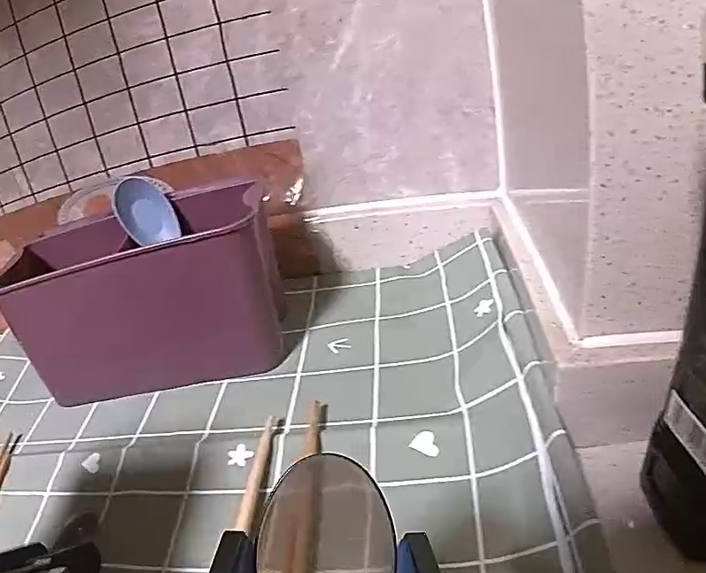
Could you estimate how far the surface at 483,62 is from the camera, in centimeters? Reply in plain English.
Looks like 36.7 cm.

The surface at 479,561: less than 9 cm from camera? True or false?
false

distance camera the surface at 51,283
Report lengths in centimeters. Reply in plain English.
Estimated at 30.1 cm.

Any idea how far the surface at 159,280 is from the surface at 414,300, in centimeters? Reply in plain English.
~17.6 cm

Could you estimate how far the surface at 159,280 is from the camera, in centimeters? Reply in plain English.
30.9 cm.

